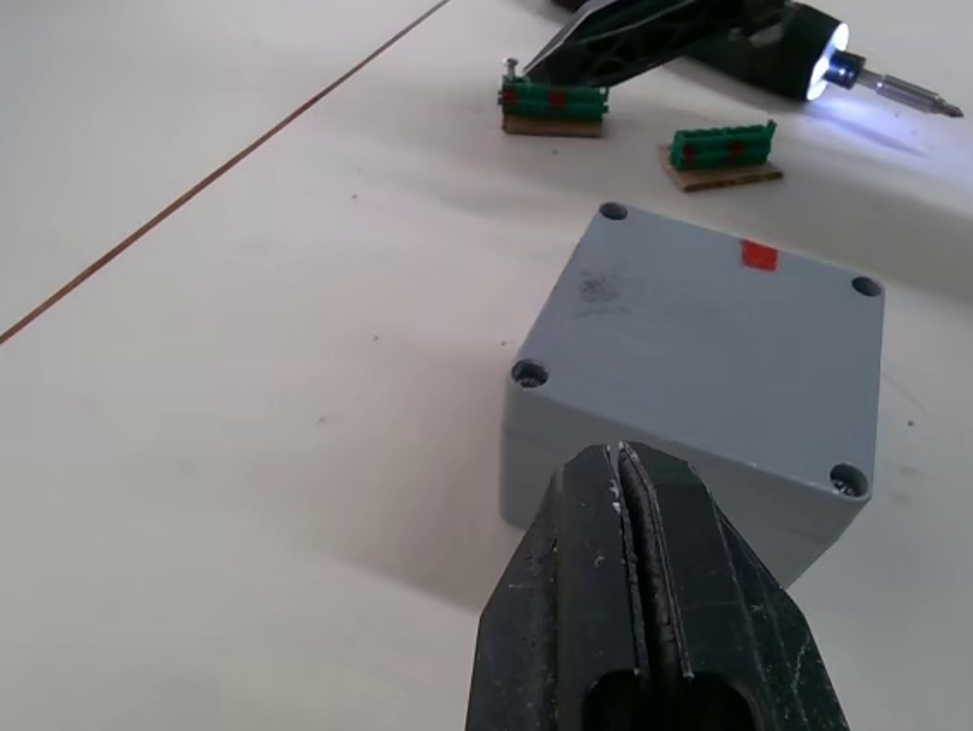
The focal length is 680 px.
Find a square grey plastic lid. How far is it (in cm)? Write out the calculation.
Location: (722, 336)
Edges: (553, 296), (877, 391)
Size in the image = √((877 - 553)² + (391 - 296)²) = 338 px
True size ≈ 7.3 cm
Distance from the camera = focal length × true size / size in the image = 680 × 7.3 / 338 = 14.7 cm
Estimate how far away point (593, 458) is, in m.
0.085
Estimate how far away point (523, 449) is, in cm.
15.2
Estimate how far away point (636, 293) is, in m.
0.158
